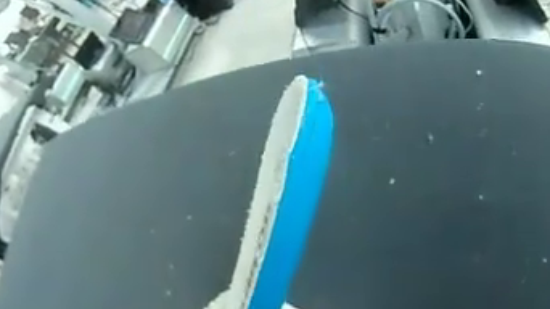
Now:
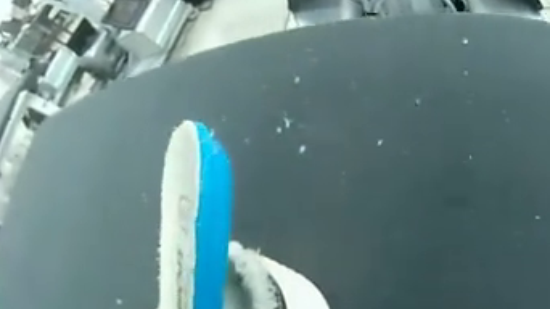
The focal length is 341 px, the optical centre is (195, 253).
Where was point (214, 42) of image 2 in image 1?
[221, 58]
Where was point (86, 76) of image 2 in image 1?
[93, 90]
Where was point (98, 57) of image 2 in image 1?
[106, 71]
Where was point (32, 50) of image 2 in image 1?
[40, 63]
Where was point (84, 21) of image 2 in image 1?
[91, 35]
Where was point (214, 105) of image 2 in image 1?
[224, 133]
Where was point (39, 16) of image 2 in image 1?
[47, 28]
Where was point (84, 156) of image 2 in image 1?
[93, 179]
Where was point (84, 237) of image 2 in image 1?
[94, 262]
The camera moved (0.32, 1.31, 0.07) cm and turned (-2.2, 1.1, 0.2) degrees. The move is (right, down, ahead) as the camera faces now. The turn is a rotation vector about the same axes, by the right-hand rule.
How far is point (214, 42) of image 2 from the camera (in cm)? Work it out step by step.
Same point in image 1: (221, 58)
Lens distortion: too large to triangulate
Estimated depth ≈ 151.3 cm
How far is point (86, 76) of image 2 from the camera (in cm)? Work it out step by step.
Same point in image 1: (93, 90)
Lens distortion: too large to triangulate
Estimated depth ≈ 256.5 cm
